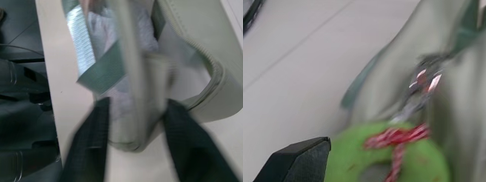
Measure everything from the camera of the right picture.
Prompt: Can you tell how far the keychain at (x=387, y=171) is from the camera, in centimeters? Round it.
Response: 14 cm.

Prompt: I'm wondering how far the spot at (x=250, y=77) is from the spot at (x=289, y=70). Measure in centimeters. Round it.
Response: 5 cm.

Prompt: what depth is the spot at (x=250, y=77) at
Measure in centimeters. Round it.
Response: 42 cm.

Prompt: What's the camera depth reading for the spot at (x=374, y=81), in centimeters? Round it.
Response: 17 cm.

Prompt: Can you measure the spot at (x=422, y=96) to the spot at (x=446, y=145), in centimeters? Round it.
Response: 3 cm.

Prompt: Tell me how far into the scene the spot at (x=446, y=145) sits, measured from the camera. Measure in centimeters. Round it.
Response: 14 cm.

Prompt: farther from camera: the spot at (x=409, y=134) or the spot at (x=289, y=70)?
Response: The spot at (x=289, y=70).

